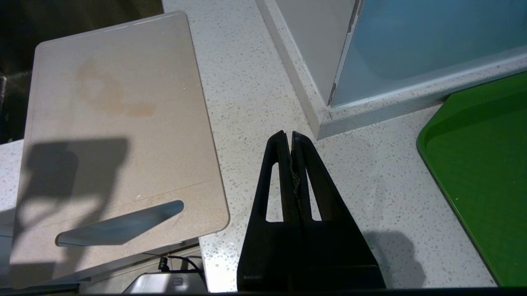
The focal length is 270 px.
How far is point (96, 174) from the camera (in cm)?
36.5
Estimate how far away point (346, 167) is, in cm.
35.2
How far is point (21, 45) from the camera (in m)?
0.685
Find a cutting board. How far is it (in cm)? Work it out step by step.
Location: (115, 123)
Edge pixels: (20, 168), (210, 124)
Apparent size = sqrt((210 - 20)**2 + (168 - 124)**2) = 195 px
Actual size ~ 27.4 cm
Depth = focal length * actual size / apparent size = 270 * 27.4 / 195 = 37.9 cm
